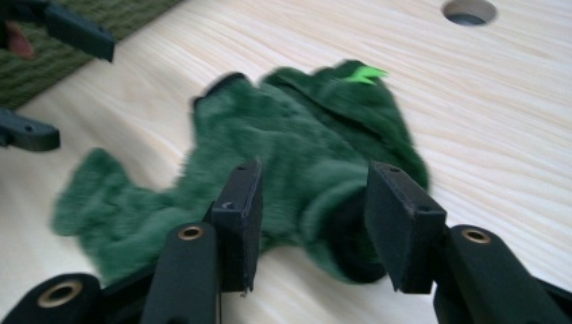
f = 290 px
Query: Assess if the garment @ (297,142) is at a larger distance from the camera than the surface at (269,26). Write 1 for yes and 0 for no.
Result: 0
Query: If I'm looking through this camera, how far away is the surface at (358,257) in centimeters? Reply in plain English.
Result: Seen from the camera, the surface at (358,257) lies at a depth of 14.0 cm.
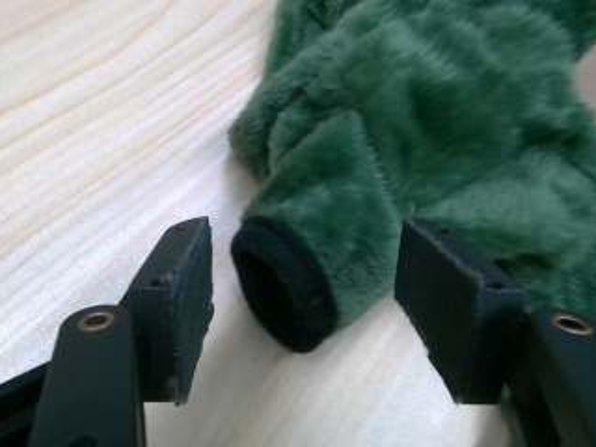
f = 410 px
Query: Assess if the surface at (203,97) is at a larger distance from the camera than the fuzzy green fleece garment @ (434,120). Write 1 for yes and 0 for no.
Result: 1
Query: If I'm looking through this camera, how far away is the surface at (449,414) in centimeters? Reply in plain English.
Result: Seen from the camera, the surface at (449,414) lies at a depth of 14.3 cm.
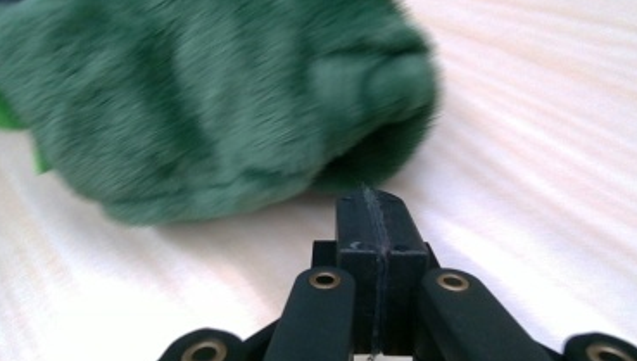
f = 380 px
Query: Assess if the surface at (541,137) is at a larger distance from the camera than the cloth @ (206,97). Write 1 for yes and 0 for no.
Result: 1
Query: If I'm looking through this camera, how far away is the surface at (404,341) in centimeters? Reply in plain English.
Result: Seen from the camera, the surface at (404,341) lies at a depth of 7.6 cm.
